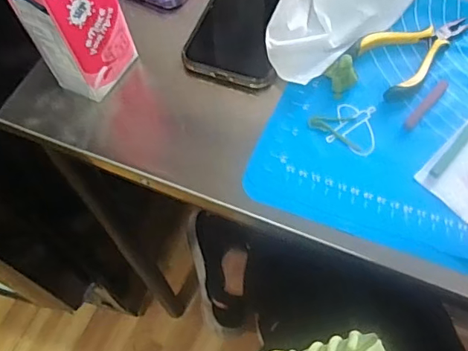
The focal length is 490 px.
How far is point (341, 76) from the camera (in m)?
0.387
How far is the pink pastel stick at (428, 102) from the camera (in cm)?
40.0
